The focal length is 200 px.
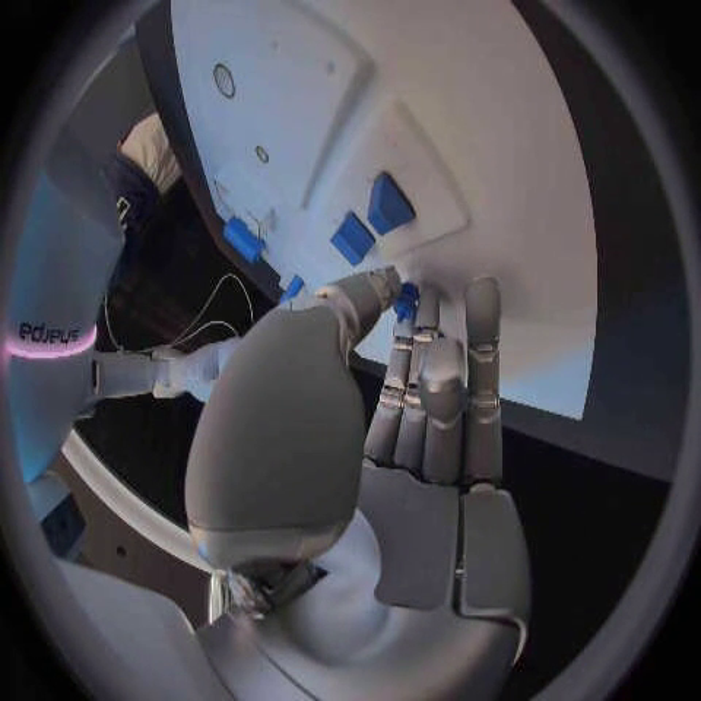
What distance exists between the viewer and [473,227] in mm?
77

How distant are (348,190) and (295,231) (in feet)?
0.332

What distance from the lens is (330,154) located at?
9.0 cm

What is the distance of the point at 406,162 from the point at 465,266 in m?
0.057

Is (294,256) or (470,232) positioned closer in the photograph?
(470,232)

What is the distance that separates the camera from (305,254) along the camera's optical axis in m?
0.204

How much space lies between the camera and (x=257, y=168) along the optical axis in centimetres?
12.0

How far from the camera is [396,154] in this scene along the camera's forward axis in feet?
0.219

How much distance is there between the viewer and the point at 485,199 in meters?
0.063

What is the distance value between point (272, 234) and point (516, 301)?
0.252m

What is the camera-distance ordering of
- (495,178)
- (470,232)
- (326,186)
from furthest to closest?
(326,186), (470,232), (495,178)

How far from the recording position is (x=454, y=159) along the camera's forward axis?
59 mm

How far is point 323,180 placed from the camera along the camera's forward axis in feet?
0.360

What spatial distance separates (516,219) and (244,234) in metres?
0.292

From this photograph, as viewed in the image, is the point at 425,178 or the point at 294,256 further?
the point at 294,256

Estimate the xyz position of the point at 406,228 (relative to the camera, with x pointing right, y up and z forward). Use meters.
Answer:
(0.029, 0.052, 0.096)

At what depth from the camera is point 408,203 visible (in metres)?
0.083

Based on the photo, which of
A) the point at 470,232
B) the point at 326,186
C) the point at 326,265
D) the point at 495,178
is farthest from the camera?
the point at 326,265

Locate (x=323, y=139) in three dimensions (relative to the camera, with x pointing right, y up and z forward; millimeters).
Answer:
(-15, 85, 77)

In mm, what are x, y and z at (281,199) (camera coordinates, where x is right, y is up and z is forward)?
(-64, 107, 150)

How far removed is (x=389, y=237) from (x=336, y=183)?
0.041 m

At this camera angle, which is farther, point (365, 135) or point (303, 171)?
point (303, 171)
